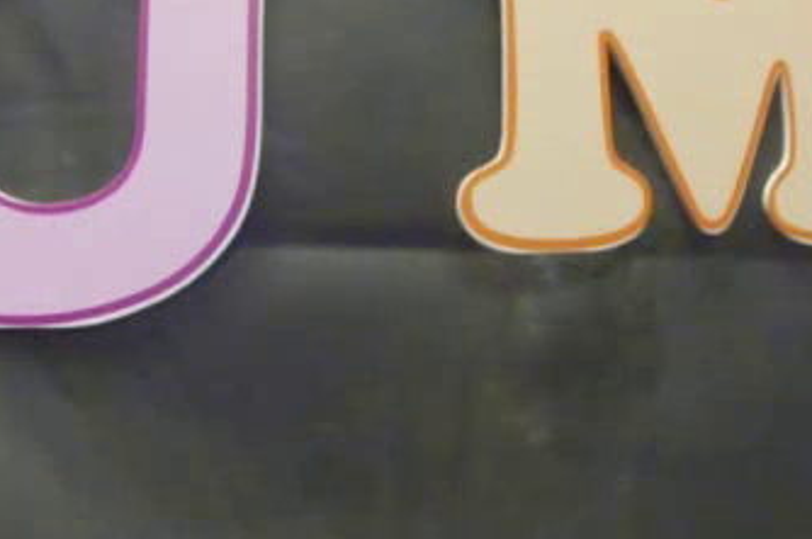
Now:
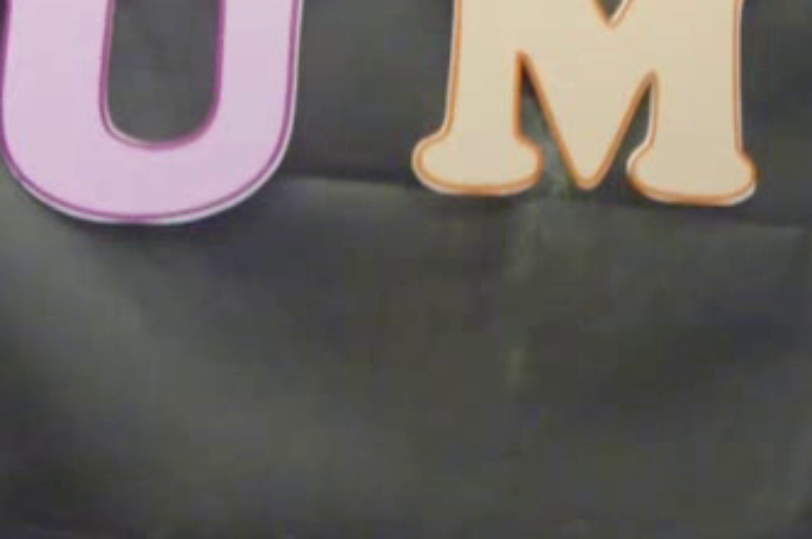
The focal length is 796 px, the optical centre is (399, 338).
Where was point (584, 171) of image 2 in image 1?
[708, 208]
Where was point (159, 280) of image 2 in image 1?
[74, 414]
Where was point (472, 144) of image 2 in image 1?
[546, 175]
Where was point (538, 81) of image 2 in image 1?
[632, 75]
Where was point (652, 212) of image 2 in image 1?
[793, 265]
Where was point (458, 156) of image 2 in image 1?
[525, 195]
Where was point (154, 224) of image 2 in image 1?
[62, 329]
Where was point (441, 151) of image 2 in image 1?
[499, 188]
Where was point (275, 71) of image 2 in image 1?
[231, 76]
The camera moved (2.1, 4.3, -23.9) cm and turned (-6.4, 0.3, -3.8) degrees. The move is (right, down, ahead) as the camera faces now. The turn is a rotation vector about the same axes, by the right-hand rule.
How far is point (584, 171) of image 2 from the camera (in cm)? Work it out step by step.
Match in image 1: (708, 208)
Lens distortion: too large to triangulate
Depth ≈ 65.6 cm
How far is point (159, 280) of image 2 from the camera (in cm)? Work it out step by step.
Match in image 1: (74, 414)
Lens distortion: too large to triangulate
Depth ≈ 63.1 cm
